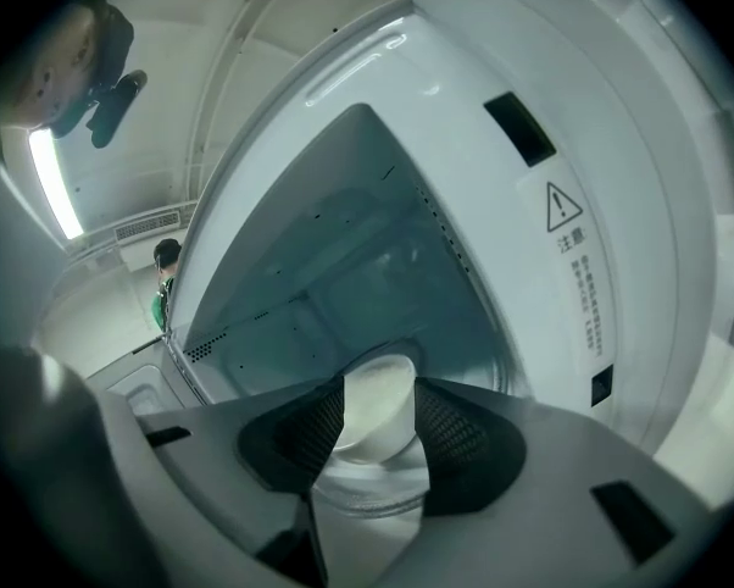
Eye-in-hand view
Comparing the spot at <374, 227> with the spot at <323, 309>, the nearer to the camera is the spot at <374, 227>.
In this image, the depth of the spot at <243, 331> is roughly 0.240 meters.
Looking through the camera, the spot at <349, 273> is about 0.350 meters away.
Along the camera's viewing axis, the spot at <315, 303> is 0.391 meters out.
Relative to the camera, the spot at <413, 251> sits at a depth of 0.295 meters.
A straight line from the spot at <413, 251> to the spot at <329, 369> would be 0.266 meters long.
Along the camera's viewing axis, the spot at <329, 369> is 0.339 meters out.
